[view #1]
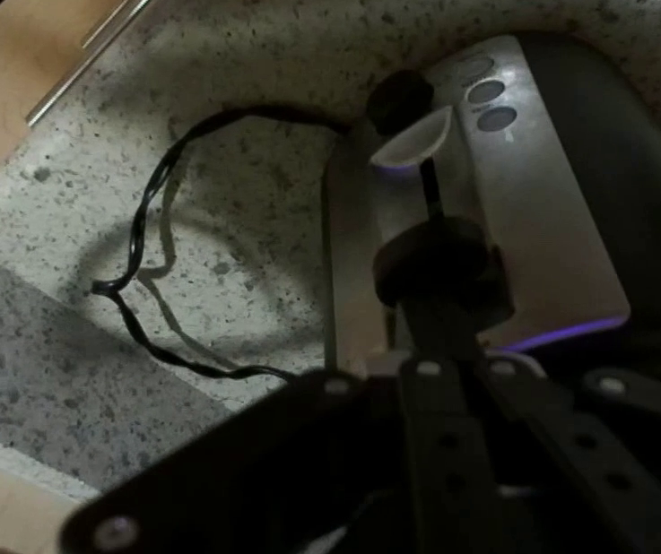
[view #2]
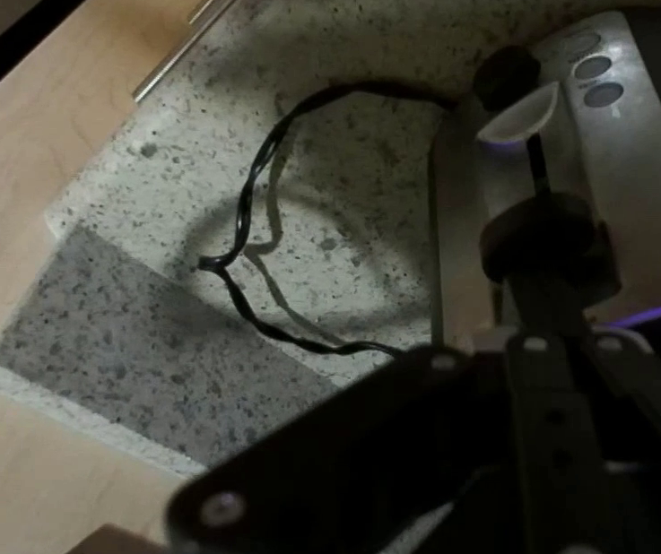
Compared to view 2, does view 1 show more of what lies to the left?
no
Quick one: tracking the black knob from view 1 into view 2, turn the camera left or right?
right
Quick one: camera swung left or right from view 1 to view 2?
left
